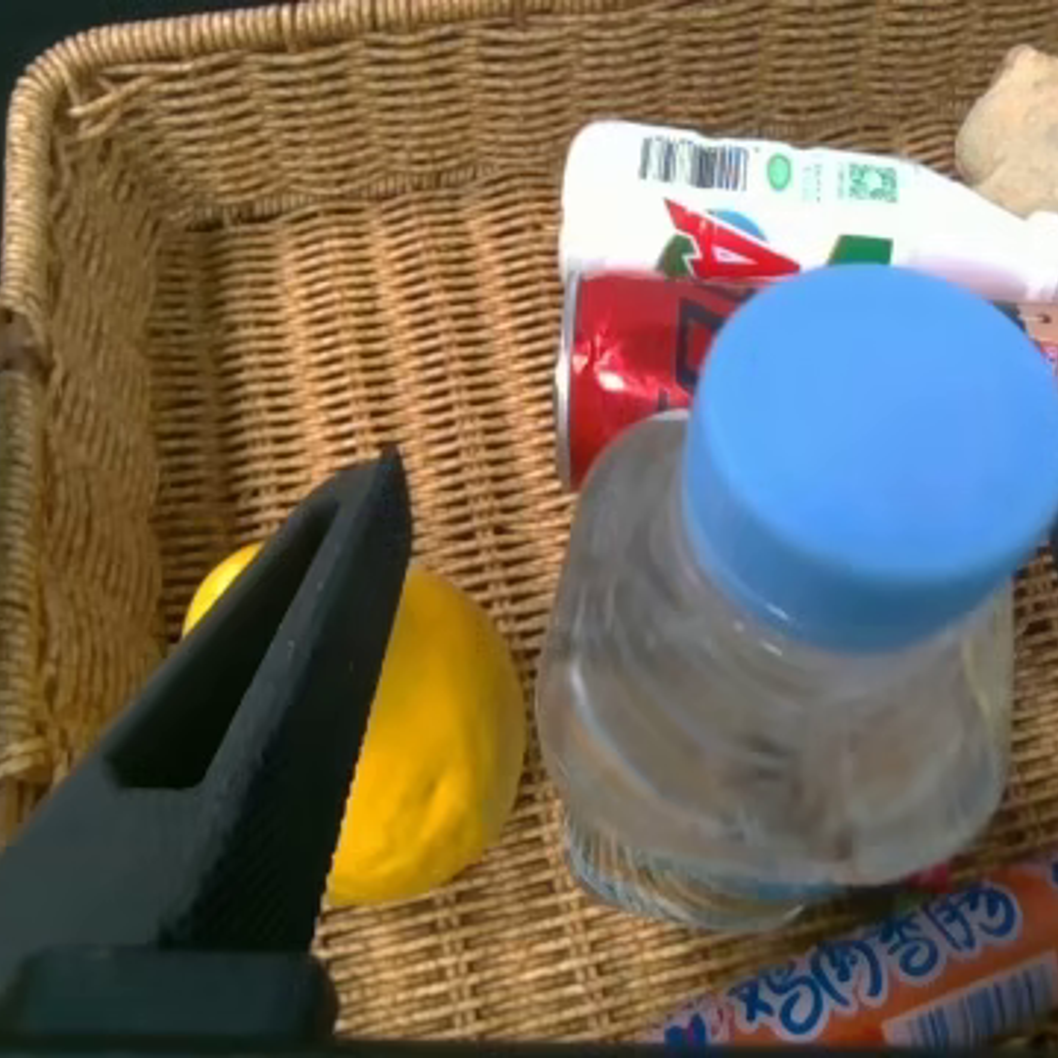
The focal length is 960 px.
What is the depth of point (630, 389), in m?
0.219
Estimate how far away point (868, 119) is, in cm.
33.6
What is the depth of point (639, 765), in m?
0.118
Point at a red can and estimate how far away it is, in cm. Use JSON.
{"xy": [642, 321], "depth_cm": 22.2}
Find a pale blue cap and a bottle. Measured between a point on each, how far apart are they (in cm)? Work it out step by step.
Pale blue cap: at (883, 430), depth ≈ 7.9 cm
Bottle: at (700, 207), depth ≈ 25.7 cm
Offset across the image ≈ 8.1 cm
Depth offset = 25.7 − 7.9 = 17.8 cm
Straight-line distance = √(offset across the image² + depth offset²) = √(8.1² + 17.8²) = 19.6 cm
